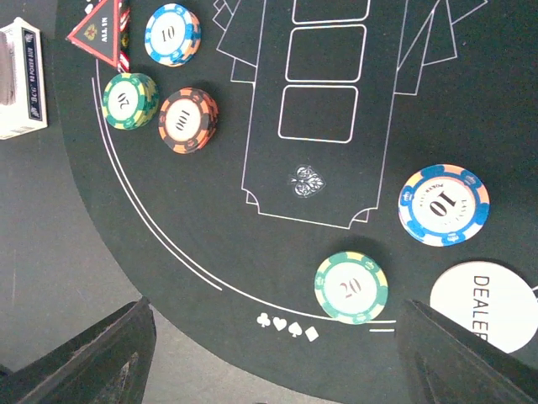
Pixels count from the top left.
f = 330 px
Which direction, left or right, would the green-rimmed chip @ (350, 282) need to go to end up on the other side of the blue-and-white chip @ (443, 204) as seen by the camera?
Right
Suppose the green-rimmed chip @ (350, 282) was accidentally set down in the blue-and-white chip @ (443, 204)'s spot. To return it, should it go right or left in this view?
Left
